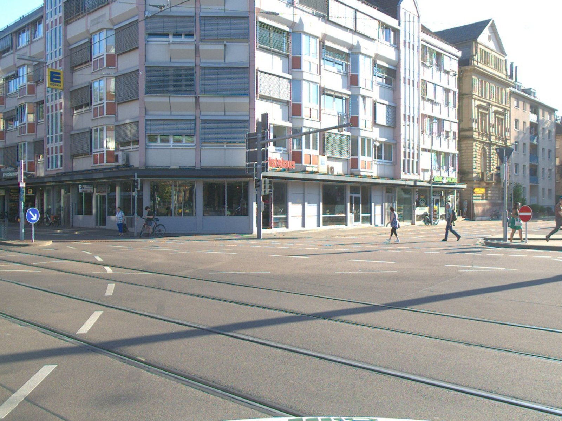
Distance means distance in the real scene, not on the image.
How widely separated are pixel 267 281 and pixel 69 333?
17.3ft

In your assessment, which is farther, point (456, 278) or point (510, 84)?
point (510, 84)

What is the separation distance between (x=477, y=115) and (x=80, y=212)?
138ft

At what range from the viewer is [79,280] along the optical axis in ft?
41.5

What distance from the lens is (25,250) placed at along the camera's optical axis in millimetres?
20955

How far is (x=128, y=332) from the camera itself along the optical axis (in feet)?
24.1

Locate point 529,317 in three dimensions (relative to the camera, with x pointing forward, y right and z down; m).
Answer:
(8.04, 3.58, 1.47)

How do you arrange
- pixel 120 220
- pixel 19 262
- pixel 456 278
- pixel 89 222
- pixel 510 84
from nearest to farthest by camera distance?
pixel 456 278 < pixel 19 262 < pixel 120 220 < pixel 89 222 < pixel 510 84

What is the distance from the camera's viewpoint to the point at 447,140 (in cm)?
5502

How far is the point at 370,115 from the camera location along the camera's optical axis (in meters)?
44.6

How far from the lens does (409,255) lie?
17672mm

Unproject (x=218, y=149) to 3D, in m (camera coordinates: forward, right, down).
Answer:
(34.59, -3.77, -3.55)

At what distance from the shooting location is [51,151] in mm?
43579

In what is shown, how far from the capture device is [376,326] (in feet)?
25.2

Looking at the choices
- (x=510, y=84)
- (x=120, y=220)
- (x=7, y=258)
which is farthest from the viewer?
(x=510, y=84)

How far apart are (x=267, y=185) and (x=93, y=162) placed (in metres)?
14.1

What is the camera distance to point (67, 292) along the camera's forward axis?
36.3ft

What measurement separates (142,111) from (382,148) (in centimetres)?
2063

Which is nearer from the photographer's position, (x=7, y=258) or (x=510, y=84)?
(x=7, y=258)

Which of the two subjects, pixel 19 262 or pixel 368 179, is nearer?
pixel 19 262

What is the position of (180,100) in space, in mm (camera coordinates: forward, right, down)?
(34109, -5974, -6282)

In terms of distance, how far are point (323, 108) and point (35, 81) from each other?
77.2 ft

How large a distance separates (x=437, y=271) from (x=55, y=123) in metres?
36.8
